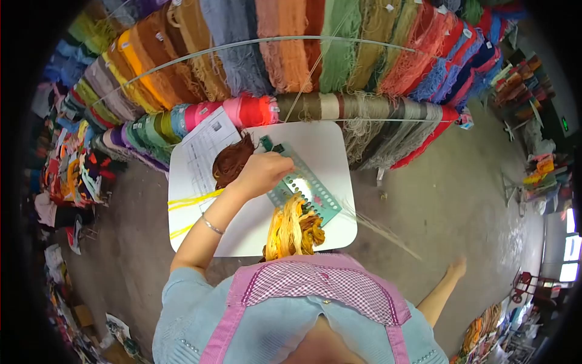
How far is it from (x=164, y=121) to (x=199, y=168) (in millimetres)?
238

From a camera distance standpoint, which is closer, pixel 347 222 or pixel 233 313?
pixel 233 313

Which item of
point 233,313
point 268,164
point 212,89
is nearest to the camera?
point 233,313

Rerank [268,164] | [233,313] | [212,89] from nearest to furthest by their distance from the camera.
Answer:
[233,313], [268,164], [212,89]

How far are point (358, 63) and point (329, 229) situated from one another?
0.450 m

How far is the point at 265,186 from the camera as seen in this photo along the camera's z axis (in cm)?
36.0

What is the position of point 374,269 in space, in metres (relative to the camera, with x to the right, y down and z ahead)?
(0.561, 0.635, 1.304)

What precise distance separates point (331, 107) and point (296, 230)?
357mm

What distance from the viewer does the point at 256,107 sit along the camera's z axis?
495 millimetres

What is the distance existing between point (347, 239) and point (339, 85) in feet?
1.449

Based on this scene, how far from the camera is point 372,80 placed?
448 mm

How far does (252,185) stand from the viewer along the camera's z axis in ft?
1.153

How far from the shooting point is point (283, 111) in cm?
51.3

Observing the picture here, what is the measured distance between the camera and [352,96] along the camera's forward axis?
0.493 metres

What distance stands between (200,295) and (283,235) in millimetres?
277

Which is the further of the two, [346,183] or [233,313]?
[346,183]

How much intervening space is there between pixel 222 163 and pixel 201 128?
0.548ft

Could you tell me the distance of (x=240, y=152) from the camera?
1.621ft

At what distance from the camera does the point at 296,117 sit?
52.1cm

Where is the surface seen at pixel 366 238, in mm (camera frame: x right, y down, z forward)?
(544, 426, 1514)

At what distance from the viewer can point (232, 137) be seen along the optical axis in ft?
1.719

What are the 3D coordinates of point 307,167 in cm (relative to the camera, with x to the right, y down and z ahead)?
(1.1, -6.3, 52.3)

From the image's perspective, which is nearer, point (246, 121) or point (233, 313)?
point (233, 313)
